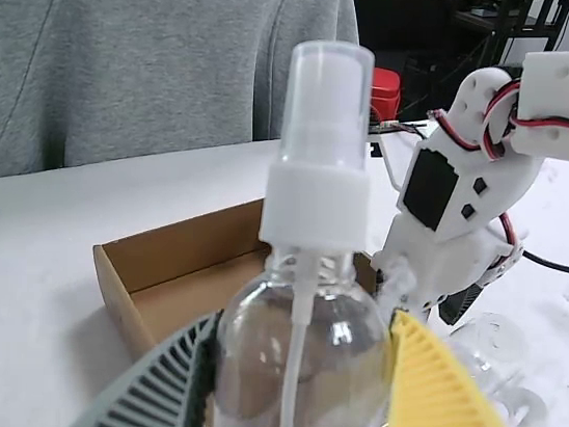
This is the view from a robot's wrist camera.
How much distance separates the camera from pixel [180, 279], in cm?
35.9
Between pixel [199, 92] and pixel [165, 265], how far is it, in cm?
22.0
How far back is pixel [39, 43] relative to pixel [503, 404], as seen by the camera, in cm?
11.5
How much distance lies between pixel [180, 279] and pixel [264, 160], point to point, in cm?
21.4
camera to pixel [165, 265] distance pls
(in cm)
34.6
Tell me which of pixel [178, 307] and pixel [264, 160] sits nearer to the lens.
pixel [178, 307]
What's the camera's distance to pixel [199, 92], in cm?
49.3
